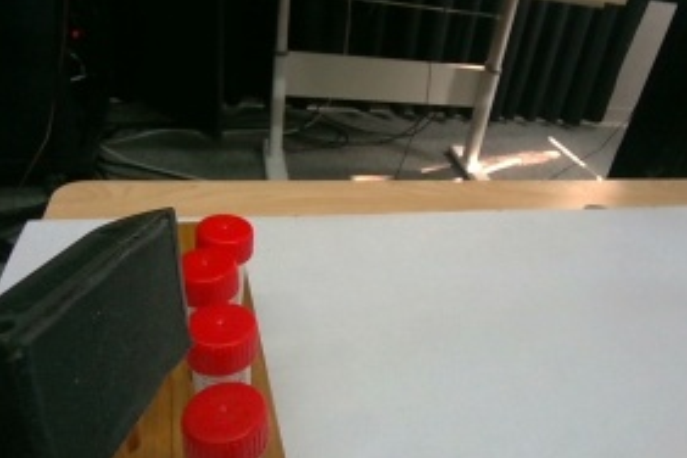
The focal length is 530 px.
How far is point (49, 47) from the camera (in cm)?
120.3
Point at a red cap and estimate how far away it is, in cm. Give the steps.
Pixel: (225, 427)
Edge pixels: (183, 428), (266, 428)
Apparent size = 266 - 183 = 83 px
True size ≈ 2.0 cm
Depth = focal length × true size / apparent size = 530 × 2.0 / 83 = 12.8 cm
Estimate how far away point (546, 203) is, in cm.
59.6
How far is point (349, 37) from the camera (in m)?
2.040
